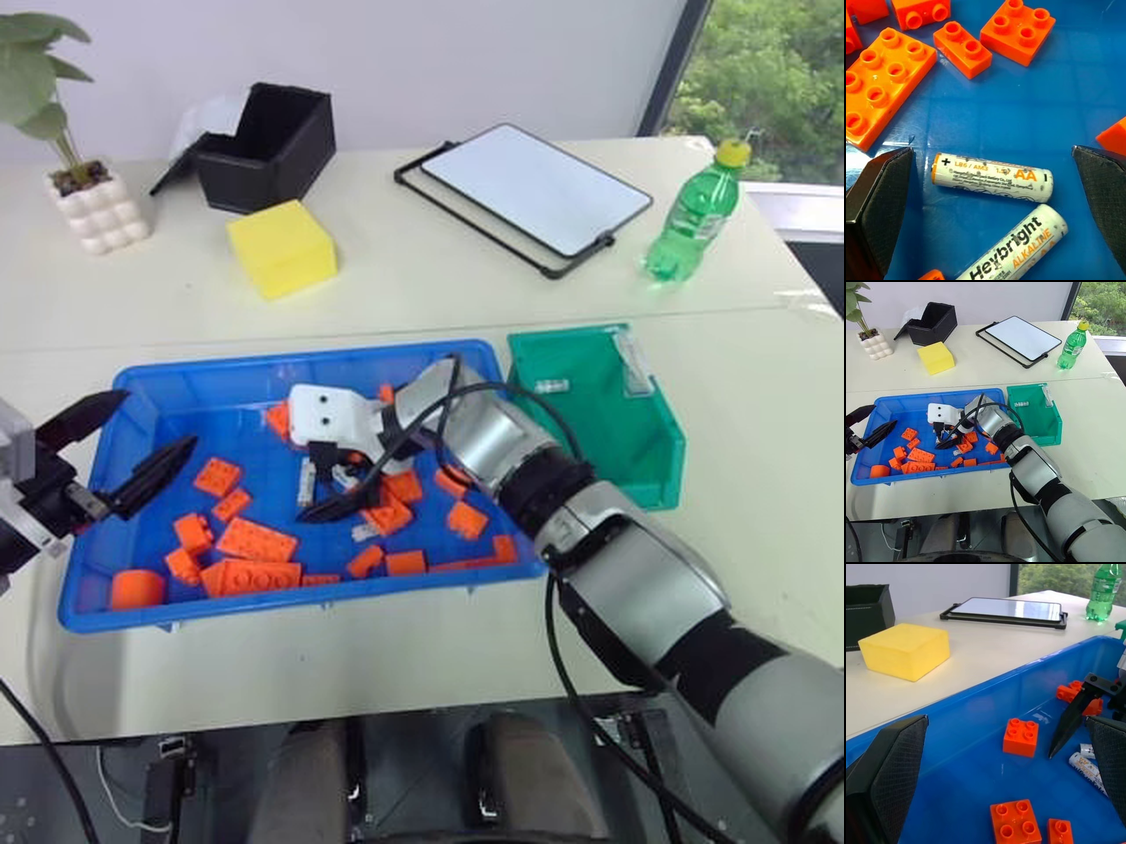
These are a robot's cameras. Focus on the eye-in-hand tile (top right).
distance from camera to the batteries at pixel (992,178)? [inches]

4

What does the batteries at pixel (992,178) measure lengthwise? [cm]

5

